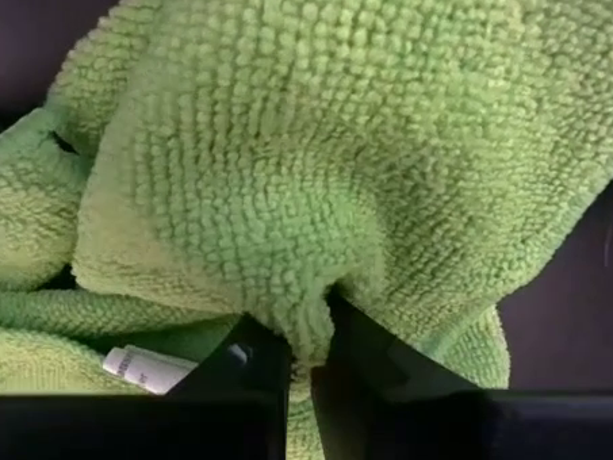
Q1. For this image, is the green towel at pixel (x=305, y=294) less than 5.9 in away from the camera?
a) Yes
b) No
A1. a) Yes

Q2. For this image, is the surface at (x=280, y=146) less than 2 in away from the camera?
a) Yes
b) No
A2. b) No

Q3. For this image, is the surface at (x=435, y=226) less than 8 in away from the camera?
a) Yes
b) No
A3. a) Yes

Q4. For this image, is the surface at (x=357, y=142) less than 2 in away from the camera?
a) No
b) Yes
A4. a) No

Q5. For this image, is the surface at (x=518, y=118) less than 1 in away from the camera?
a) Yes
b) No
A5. b) No

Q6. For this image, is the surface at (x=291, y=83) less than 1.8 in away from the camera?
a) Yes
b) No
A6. b) No

